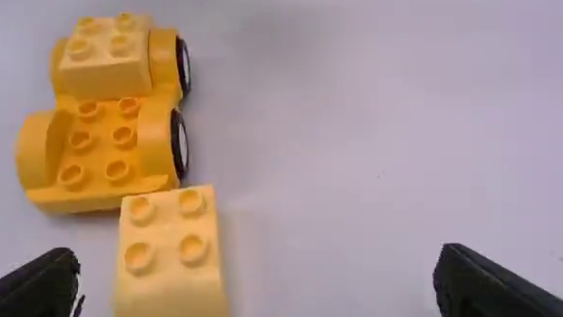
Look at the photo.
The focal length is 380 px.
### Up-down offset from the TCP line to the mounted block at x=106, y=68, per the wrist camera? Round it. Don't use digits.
three centimetres up

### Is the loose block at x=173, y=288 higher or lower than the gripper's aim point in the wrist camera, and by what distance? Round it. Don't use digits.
two centimetres down

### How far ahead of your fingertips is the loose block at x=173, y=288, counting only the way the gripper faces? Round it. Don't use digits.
one centimetre

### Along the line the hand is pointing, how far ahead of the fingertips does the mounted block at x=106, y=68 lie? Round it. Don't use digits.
eight centimetres

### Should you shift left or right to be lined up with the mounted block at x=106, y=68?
left

